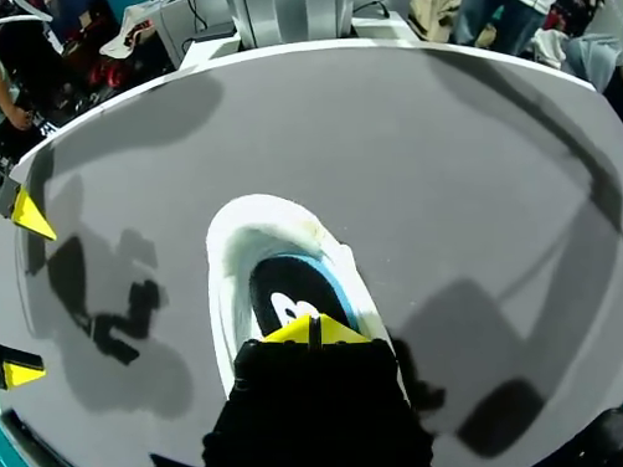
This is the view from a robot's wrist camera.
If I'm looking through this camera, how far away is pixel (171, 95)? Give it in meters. Approx. 0.306 m
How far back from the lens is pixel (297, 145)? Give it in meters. Approx. 0.248 m
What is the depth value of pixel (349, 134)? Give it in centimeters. Approx. 24.8 cm
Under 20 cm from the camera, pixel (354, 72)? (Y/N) N
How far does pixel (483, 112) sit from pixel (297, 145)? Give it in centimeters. Approx. 23.6 cm
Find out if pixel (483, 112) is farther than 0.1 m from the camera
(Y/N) Y
